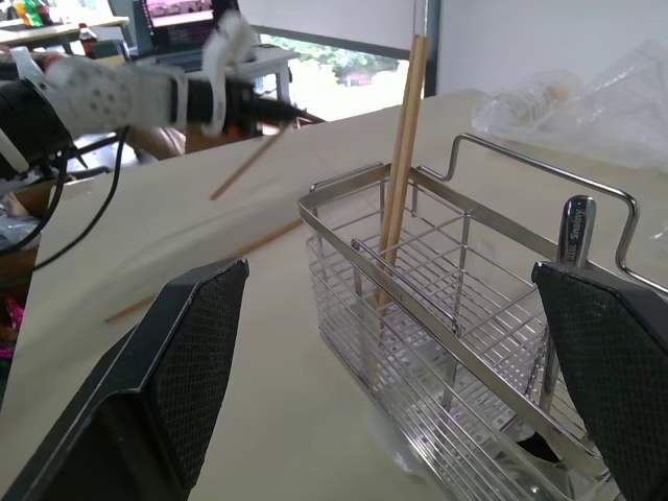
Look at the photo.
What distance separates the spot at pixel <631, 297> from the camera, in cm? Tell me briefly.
Looking through the camera, the spot at pixel <631, 297> is about 7.1 cm away.
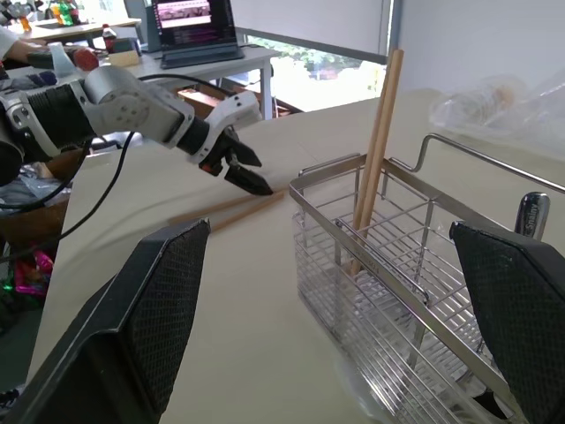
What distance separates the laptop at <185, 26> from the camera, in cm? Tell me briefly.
Looking through the camera, the laptop at <185, 26> is about 124.2 cm away.
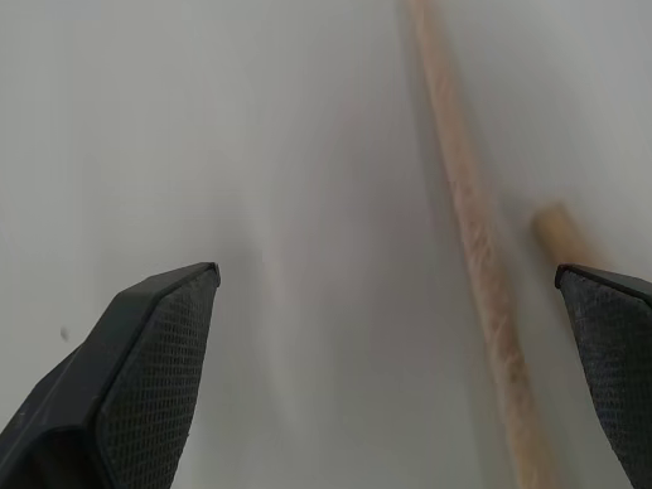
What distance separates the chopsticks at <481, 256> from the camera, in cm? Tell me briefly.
Looking through the camera, the chopsticks at <481, 256> is about 12.4 cm away.
